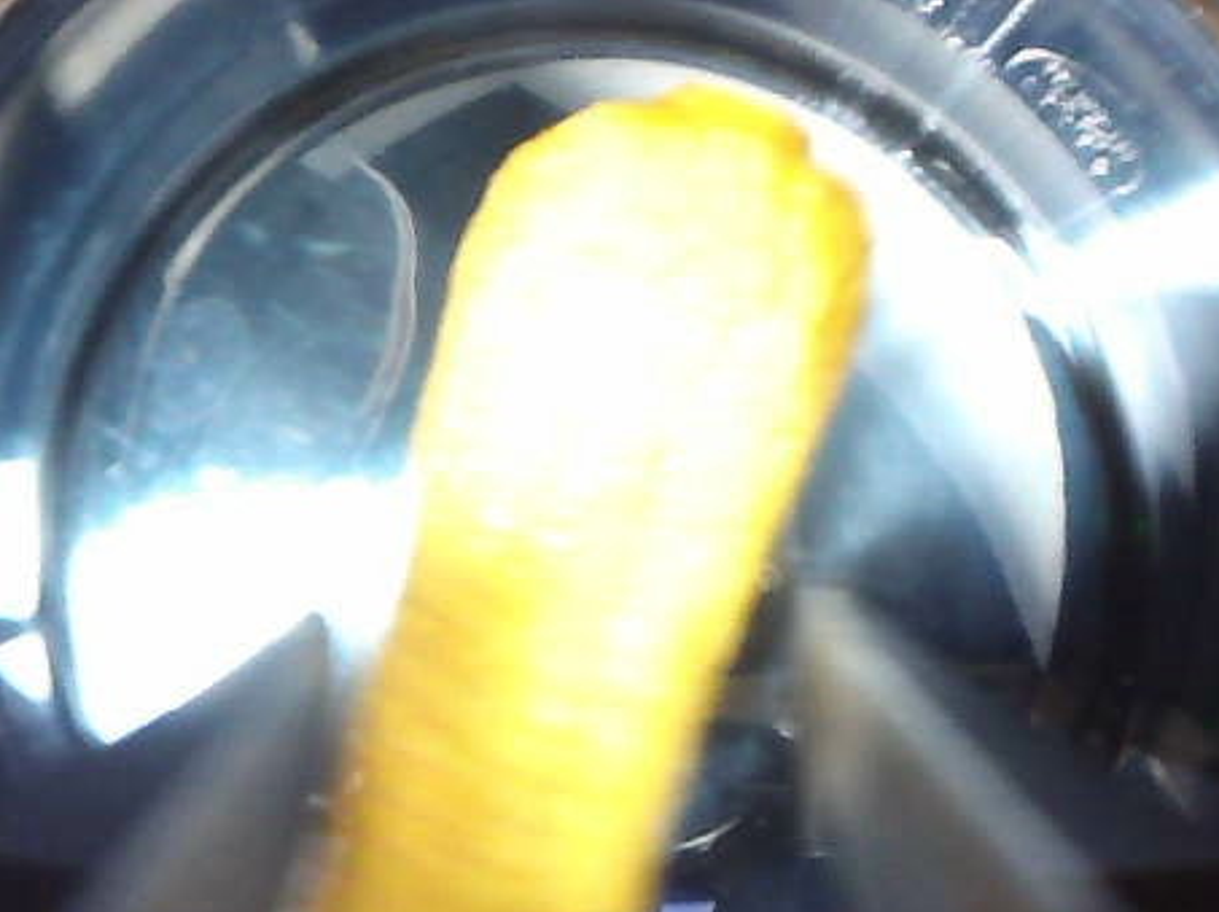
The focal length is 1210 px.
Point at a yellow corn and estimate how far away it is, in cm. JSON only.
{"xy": [612, 550], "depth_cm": 10.1}
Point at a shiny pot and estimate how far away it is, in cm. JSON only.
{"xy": [1204, 278], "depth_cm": 13.4}
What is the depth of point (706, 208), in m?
0.10
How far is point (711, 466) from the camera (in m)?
0.10
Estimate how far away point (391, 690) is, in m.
0.10
